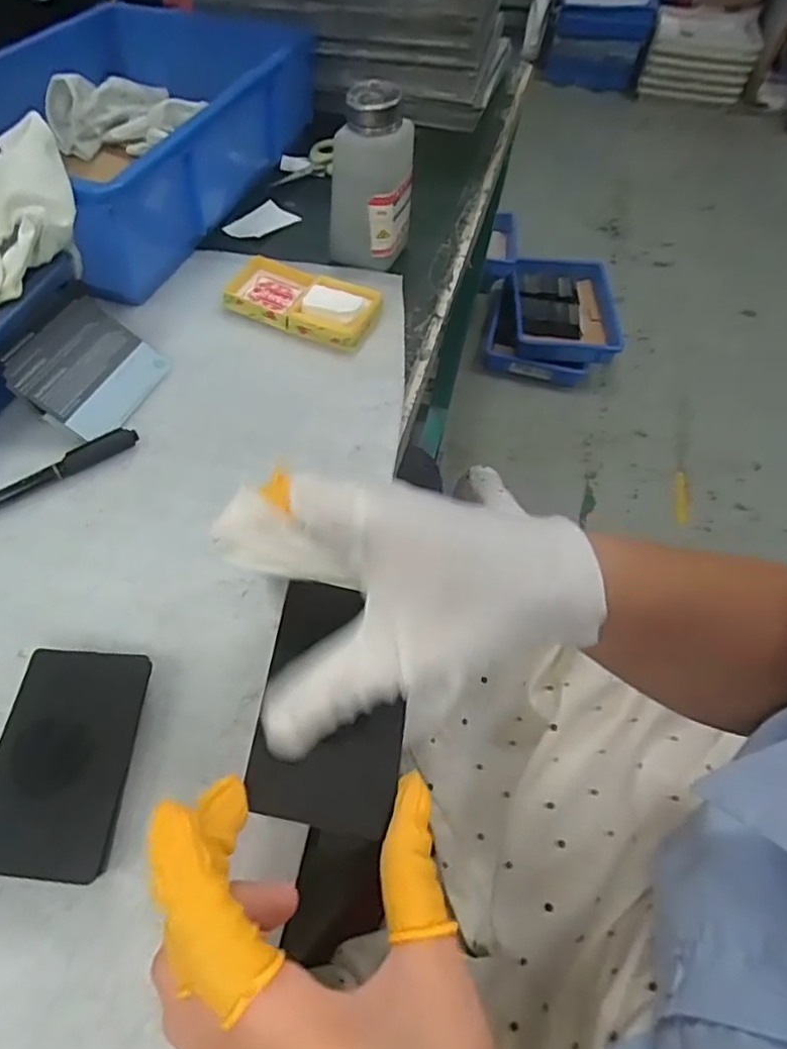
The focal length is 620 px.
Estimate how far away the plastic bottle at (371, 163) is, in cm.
47.9
